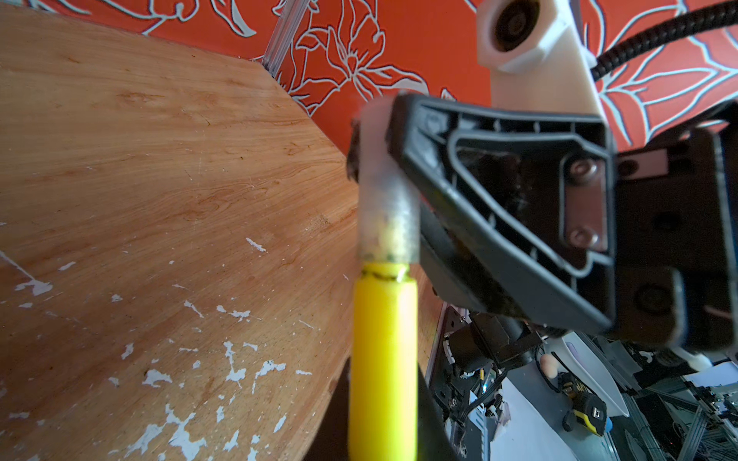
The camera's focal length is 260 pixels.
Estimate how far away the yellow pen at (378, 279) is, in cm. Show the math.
True span ≈ 1.2 cm
Opposite edges: (358, 279), (414, 280)
Apparent span = sqrt((414 - 358)^2 + (280 - 279)^2) = 56 px
Distance from the camera = focal length * true span / apparent span = 260 * 1.2 / 56 = 5.6 cm
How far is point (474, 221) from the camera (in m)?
0.063
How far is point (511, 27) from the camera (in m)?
0.120
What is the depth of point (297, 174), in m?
0.489
